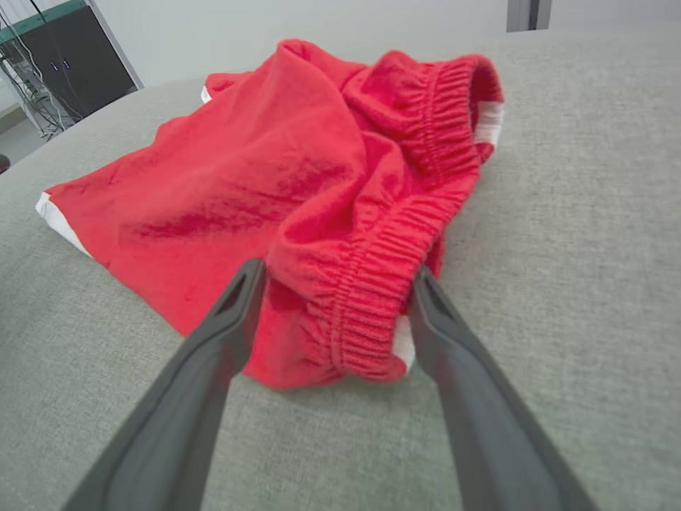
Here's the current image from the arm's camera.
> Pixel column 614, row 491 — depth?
8.6 cm
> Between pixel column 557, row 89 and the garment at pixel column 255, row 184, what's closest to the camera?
The garment at pixel column 255, row 184
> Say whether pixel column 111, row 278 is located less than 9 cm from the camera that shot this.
No
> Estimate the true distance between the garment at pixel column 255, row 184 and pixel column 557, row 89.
19.8 cm
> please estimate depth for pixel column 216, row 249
16.8 cm
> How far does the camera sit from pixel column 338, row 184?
13.0 cm
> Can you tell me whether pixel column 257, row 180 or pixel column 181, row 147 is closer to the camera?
Pixel column 257, row 180
